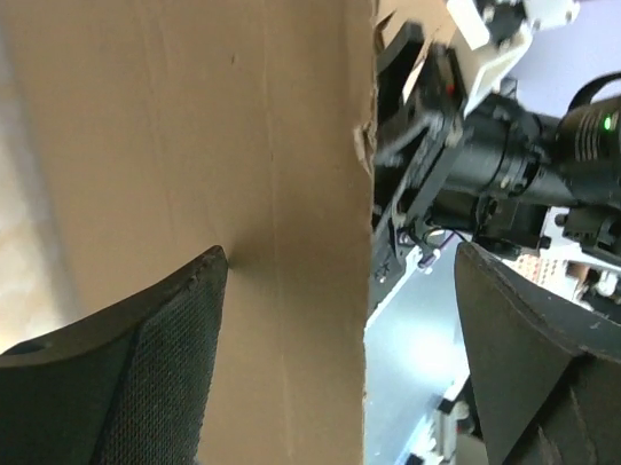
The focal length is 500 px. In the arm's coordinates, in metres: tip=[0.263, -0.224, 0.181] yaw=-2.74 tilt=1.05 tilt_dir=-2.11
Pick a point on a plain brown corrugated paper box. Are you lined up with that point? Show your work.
Plain brown corrugated paper box: pixel (191, 57)
Where the gripper would land if lowered straight down: (63, 163)
Error right in the image ≈ -0.017 m (measured parallel to the ground, though from here the point appears right of the landing spot)
Error up in the image ≈ 0.056 m
Image right, in the arm's axes = (cos(yaw), sin(yaw)) = (cos(-2.74), sin(-2.74)) = (-0.920, -0.391)
Image up, in the arm's axes = (-sin(yaw), cos(yaw)) = (0.391, -0.920)
Move = error right * image right + error up * image up = -0.017 * (-0.920, -0.391) + 0.056 * (0.391, -0.920) = (0.038, -0.045) m
Target = tip + move = (0.263, -0.224) + (0.038, -0.045) = (0.301, -0.269) m
Distance to move = sqrt(0.038^2 + (-0.045)^2) = 0.059 m
Lined up (within 0.02 m)? 0.059 >= 0.02, so no
